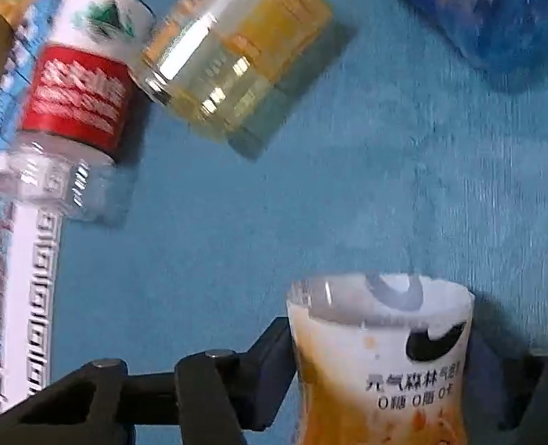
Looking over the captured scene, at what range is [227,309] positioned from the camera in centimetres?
23.3

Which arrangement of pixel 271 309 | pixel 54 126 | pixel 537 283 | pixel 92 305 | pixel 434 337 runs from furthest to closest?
pixel 92 305 > pixel 54 126 > pixel 271 309 > pixel 537 283 > pixel 434 337

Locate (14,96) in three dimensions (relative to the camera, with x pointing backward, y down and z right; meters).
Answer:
(-0.376, -0.098, -0.216)

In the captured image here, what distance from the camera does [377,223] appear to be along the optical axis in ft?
0.666

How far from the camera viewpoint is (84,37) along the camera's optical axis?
0.248m

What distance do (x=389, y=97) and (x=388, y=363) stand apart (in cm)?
13.2

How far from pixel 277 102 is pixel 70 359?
0.190 m

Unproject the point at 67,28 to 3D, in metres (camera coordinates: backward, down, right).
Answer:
(-0.250, -0.101, -0.116)

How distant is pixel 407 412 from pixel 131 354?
182mm

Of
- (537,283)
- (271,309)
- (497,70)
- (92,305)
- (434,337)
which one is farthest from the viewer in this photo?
(92,305)

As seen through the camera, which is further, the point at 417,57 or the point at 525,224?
the point at 417,57

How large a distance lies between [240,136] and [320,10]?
0.236 ft

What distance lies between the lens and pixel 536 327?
164mm

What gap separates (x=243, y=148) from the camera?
244 millimetres

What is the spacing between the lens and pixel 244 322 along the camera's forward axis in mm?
227

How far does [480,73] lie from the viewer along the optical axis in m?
0.191

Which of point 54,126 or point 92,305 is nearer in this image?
point 54,126

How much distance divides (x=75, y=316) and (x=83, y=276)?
0.95 inches

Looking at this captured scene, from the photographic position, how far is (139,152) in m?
0.280

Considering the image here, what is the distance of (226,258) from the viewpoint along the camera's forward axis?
0.238m

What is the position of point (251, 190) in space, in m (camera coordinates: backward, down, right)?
(-0.237, -0.014, -0.010)

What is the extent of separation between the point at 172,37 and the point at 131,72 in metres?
0.026
